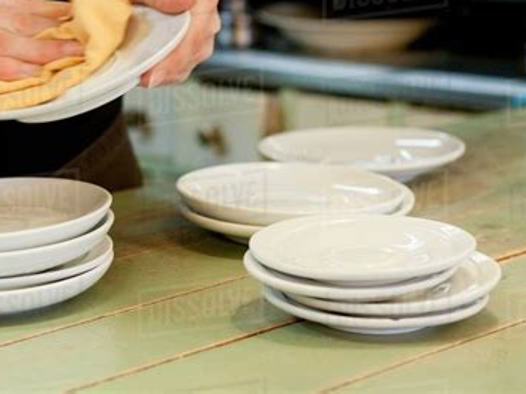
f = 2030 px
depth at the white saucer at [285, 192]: 5 ft
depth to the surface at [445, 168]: 5 ft
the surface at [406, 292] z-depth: 4 ft
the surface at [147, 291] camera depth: 4 ft
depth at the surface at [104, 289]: 4 ft
